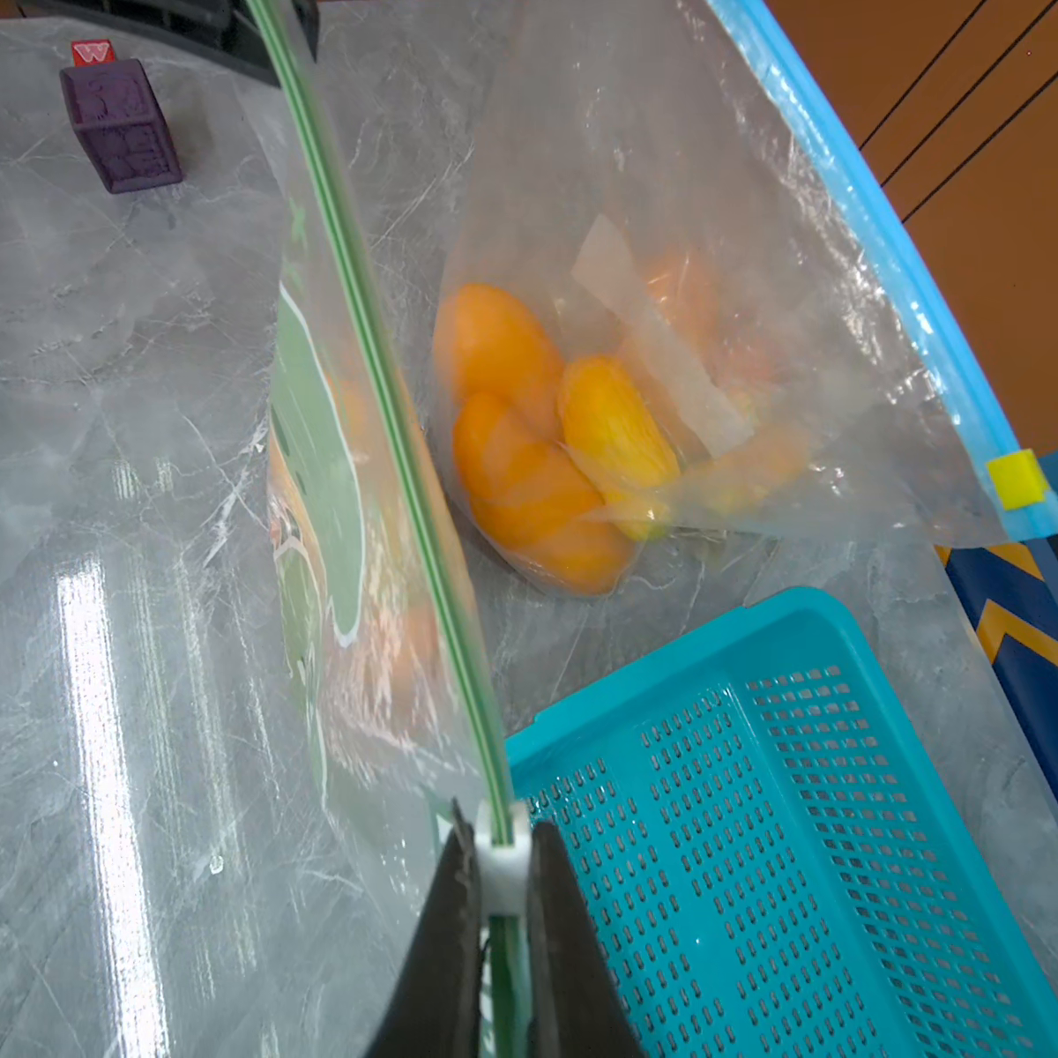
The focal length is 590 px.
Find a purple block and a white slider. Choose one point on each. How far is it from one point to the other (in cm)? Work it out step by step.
Purple block: pixel (122, 123), depth ≈ 41.8 cm
White slider: pixel (505, 860), depth ≈ 8.3 cm
Gap in the image plane ≈ 40.7 cm
Depth gap = 41.8 - 8.3 = 33.5 cm
Total distance = √(gap in the image plane² + depth gap²) = √(40.7² + 33.5²) = 52.7 cm
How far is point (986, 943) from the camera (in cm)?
32.7
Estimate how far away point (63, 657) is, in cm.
37.1
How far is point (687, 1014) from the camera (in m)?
0.373
